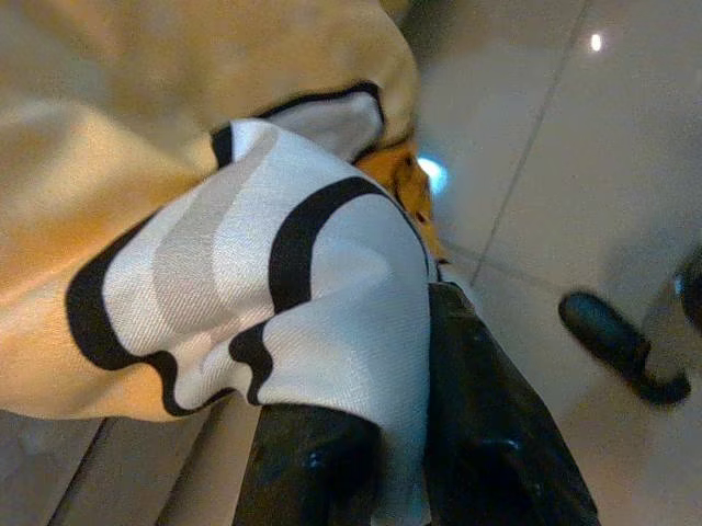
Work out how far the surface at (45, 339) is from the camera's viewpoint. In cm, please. Maybe 9.1 centimeters.
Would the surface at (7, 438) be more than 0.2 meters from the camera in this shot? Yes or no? yes
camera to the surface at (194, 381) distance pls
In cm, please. Around 9.1 centimeters.
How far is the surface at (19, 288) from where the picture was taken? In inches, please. 3.6 inches.
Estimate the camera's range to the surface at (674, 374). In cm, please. I'd say 59.3 centimeters.
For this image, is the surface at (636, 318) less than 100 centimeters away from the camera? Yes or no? yes
